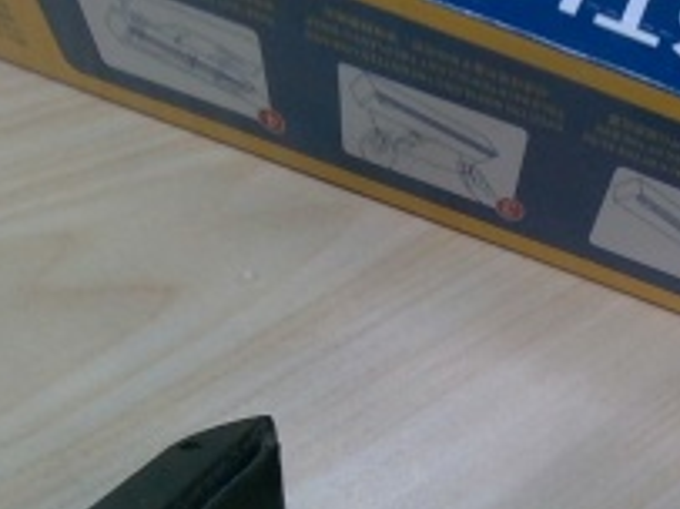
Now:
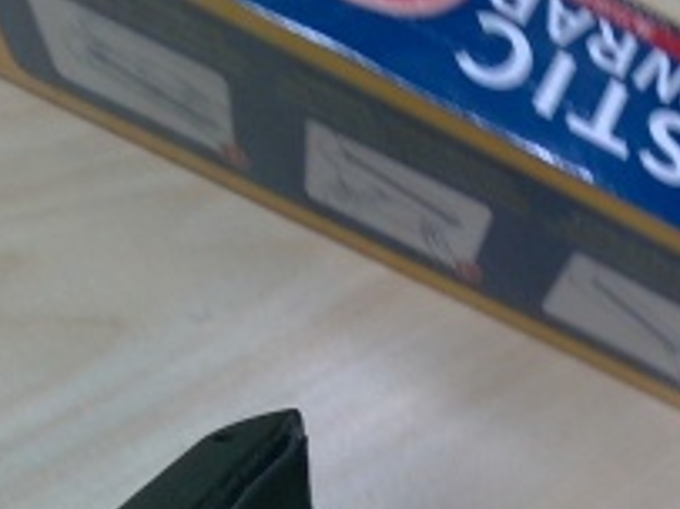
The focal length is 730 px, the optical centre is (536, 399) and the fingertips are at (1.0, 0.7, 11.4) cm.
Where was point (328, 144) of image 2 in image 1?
[360, 87]
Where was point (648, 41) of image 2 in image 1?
out of view
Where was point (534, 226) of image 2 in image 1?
[571, 141]
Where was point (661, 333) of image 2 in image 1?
out of view
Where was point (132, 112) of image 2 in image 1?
[173, 91]
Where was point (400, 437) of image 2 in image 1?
[453, 380]
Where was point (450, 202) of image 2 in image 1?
[485, 131]
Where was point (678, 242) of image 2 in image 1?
out of view
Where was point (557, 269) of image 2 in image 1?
[601, 193]
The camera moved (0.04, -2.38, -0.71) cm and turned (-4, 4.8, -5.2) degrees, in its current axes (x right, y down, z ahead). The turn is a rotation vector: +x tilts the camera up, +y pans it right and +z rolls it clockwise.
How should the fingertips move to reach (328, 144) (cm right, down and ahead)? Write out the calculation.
Same point in image 1: (360, 87)
Lens distortion: small
Without the rotation = (360, 87) rotated by (4, -4.8, 5.2) degrees = (320, -2)
Parallax in y = -2 - 144 = -146 px
Pixels from centre = -2 - 399 = -401 px
Depth = (focal length × move down - pixels from centre × move ahead) / parallax = (730 × (-2.38) - (-401) × (-0.71)) / (-146) = (-1737.4 - 284.71) / (-146) = -2022.11 / (-146) = 13.9 cm
Right of the camera = (x - centre x) × depth / focal length = (328 - 536) × 13.9 / 730 = -4.0 cm
Down from the camera = (y - centre y) × depth / focal length = (144 - 399) × 13.9 / 730 = -4.9 cm
From the fingertips = (right, down, depth) - fingertips = (-4.0, -4.9, 13.9) - (1.0, 0.7, 11.4) = (-5.0, -5.6, 2.5) cm
Between the fingers? no
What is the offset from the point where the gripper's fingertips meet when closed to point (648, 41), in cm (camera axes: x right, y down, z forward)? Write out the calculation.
Same point in image 1: out of view, so can't triangulate
Depth ≈ 13.5 cm
Right of the camera = (x - centre x) × depth / focal length = (648 - 536) × 13.5 / 730 = 2.1 cm
Down from the camera = (y - centre y) × depth / focal length = (41 - 399) × 13.5 / 730 = -6.6 cm
From the fingertips = (right, down, depth) - fingertips = (2.1, -6.6, 13.5) - (1.0, 0.7, 11.4) = (1.1, -7.3, 2.1) cm
Between the fingers? no
